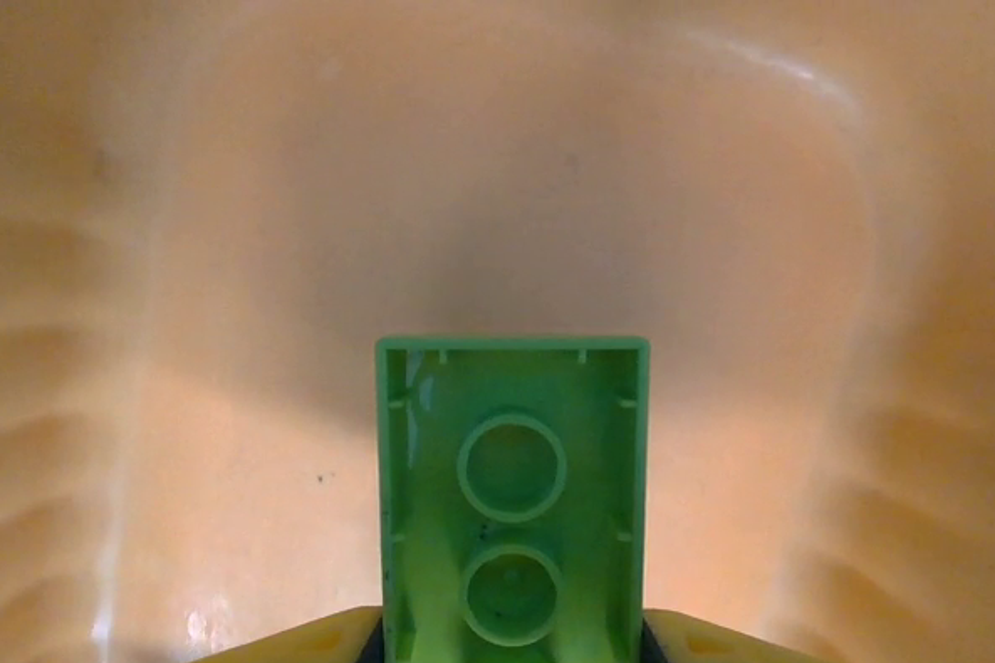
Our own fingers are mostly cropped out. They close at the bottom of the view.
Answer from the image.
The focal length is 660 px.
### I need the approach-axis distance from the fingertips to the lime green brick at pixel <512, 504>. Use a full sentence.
The approach depth from the fingertips to the lime green brick at pixel <512, 504> is about 0.5 cm.

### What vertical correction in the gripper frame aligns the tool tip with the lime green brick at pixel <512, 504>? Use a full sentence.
The up/down move of the end effector in its own frame that lines it up with the lime green brick at pixel <512, 504> is 2.0 cm up.

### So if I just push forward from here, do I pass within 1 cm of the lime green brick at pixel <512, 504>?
Nope

